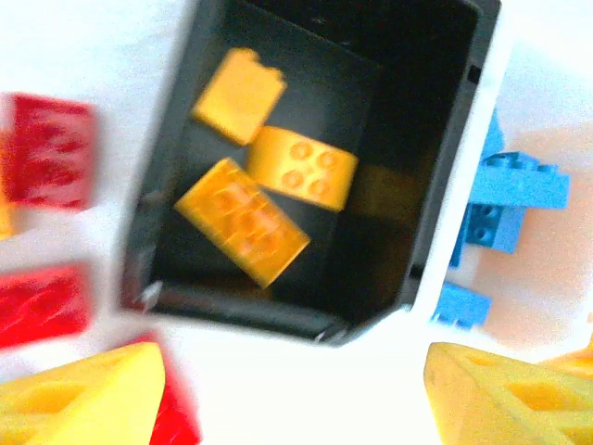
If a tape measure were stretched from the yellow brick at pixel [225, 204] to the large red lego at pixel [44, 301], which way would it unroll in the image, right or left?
Left.
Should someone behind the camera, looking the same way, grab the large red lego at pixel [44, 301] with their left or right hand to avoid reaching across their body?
Left.
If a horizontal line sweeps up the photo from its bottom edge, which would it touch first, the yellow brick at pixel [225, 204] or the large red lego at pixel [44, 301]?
The large red lego.
